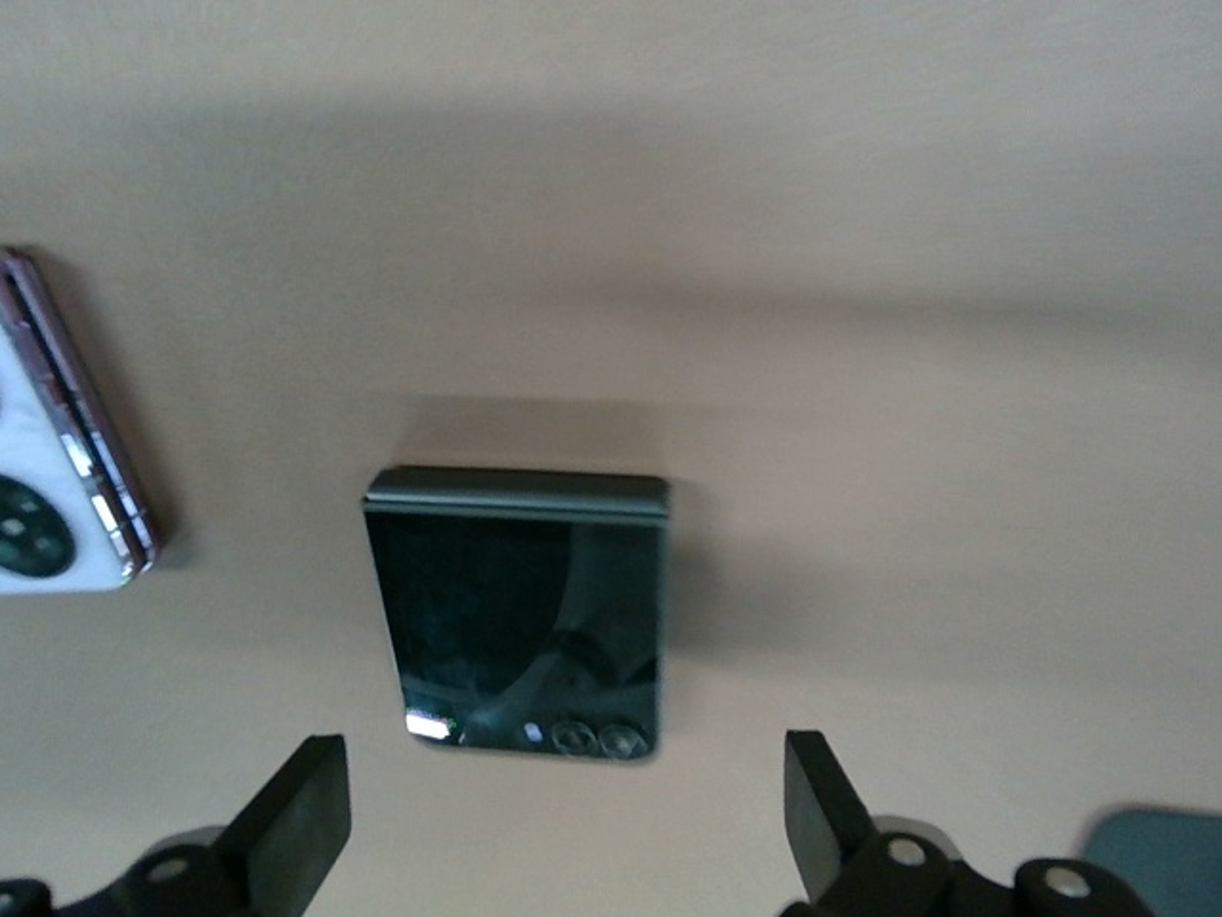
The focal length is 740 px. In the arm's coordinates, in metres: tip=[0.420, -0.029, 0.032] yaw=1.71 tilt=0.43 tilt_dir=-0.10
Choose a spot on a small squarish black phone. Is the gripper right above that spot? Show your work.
Small squarish black phone: pixel (522, 612)
Going straight down, the gripper lands at: (584, 673)
Error right in the picture ≈ -0.015 m
Error up in the picture ≈ 0.018 m
Picture right, in the arm's axes = (cos(yaw), sin(yaw)) = (cos(1.71), sin(1.71)) = (-0.139, 0.990)
Picture up, in the arm's axes = (-sin(yaw), cos(yaw)) = (-0.990, -0.139)
Move = error right × picture right + error up × picture up = -0.015 × (-0.139, 0.990) + 0.018 × (-0.990, -0.139) = (-0.016, -0.017) m
Target = tip + move = (0.420, -0.029) + (-0.016, -0.017) = (0.404, -0.046) m
Length of the move = √((-0.016)² + (-0.017)²) = 0.023 m
Lined up (within 0.02 m)? 0.023 ≥ 0.02, so no
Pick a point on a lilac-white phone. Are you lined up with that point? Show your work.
Lilac-white phone: pixel (60, 480)
Going straight down, the gripper lands at: (584, 673)
Error right in the picture ≈ -0.123 m
Error up in the picture ≈ 0.050 m
Picture right, in the arm's axes = (cos(yaw), sin(yaw)) = (cos(1.71), sin(1.71)) = (-0.139, 0.990)
Picture up, in the arm's axes = (-sin(yaw), cos(yaw)) = (-0.990, -0.139)
Move = error right × picture right + error up × picture up = -0.123 × (-0.139, 0.990) + 0.050 × (-0.990, -0.139) = (-0.032, -0.129) m
Target = tip + move = (0.420, -0.029) + (-0.032, -0.129) = (0.388, -0.158) m
Length of the move = √((-0.032)² + (-0.129)²) = 0.133 m
Lined up (within 0.02 m)? 0.133 ≥ 0.02, so no
